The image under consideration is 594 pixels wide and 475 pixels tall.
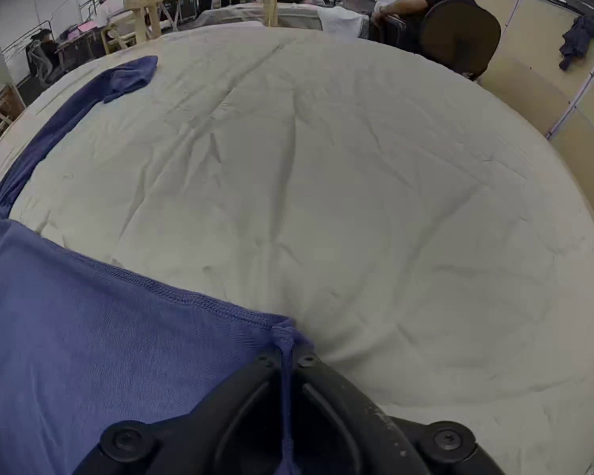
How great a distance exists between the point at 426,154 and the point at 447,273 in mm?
121

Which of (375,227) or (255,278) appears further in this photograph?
(375,227)

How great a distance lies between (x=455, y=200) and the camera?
15.8cm

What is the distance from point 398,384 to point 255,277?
9.5 centimetres

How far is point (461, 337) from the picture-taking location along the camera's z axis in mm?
104

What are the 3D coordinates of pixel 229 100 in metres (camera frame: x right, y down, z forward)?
(-0.070, -0.145, 0.205)

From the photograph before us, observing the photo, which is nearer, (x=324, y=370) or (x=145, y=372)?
(x=324, y=370)

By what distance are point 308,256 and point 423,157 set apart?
0.151 metres

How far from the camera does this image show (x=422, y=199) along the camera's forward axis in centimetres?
15.3

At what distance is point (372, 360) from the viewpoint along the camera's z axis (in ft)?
0.321

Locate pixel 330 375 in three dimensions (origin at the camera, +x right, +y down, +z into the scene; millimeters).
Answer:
(18, 73, 105)

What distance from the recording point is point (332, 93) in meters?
0.227

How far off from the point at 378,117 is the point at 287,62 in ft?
0.606

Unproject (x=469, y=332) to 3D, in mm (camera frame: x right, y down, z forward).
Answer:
(108, 57, 106)

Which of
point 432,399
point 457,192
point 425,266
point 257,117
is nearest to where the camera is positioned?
point 432,399

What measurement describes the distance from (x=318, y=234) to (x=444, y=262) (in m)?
0.087

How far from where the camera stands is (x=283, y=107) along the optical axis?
0.659ft

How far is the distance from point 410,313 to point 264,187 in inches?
4.64

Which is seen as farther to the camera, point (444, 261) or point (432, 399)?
point (444, 261)

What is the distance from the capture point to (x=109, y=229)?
0.123 metres

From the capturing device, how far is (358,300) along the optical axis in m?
0.113

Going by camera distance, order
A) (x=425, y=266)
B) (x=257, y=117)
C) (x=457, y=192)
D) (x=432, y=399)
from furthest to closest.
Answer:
(x=257, y=117) > (x=457, y=192) > (x=425, y=266) > (x=432, y=399)

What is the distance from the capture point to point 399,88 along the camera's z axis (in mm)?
269
